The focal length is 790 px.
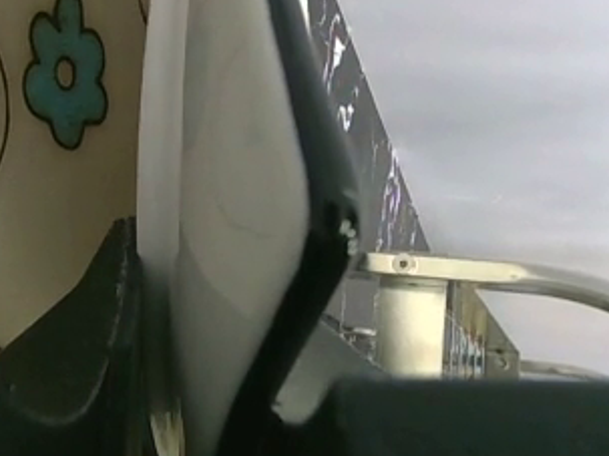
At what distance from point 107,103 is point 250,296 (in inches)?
5.64

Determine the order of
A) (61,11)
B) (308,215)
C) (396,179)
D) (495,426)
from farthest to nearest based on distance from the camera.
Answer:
(396,179) → (61,11) → (308,215) → (495,426)

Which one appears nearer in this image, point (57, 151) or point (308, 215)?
point (308, 215)

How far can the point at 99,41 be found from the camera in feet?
0.644

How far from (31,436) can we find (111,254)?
79 mm

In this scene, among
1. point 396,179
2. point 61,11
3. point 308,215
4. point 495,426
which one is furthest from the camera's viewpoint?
point 396,179

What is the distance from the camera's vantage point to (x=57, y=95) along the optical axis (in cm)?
18.0

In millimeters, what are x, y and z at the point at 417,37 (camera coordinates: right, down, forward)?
(68, -116, 478)

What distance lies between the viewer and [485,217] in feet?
2.176

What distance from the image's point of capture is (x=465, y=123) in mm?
548

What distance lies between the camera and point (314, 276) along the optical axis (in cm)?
6.1

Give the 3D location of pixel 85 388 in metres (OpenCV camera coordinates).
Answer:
(-0.020, 0.015, 0.072)

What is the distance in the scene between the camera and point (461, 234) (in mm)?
698

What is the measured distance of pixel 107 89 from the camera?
20.0 centimetres

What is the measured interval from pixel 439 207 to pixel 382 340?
0.323m

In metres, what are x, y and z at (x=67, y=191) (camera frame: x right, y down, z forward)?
(-0.058, -0.009, 0.185)

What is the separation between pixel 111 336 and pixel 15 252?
8.9 centimetres

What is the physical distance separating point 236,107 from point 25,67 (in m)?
0.111

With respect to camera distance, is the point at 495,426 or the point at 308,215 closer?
the point at 495,426

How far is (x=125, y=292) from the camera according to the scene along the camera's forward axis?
103 millimetres

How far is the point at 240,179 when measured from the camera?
7.4 centimetres

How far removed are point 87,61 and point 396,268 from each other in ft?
0.632
